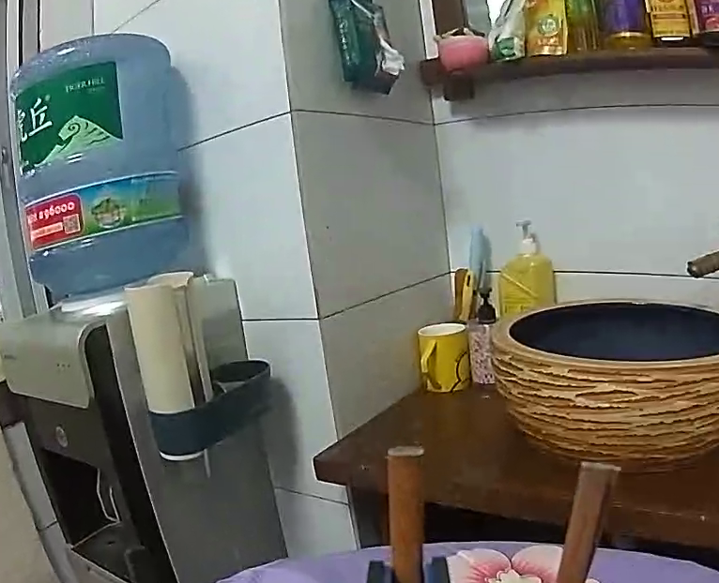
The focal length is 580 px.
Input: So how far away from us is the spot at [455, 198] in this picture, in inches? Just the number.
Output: 42.9
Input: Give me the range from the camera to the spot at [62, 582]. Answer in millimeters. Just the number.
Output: 892
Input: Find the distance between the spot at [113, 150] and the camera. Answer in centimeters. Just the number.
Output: 73.8
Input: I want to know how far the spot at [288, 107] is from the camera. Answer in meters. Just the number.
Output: 0.770
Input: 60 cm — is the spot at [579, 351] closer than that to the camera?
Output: No
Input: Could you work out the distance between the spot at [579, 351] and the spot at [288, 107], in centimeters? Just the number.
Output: 55.5
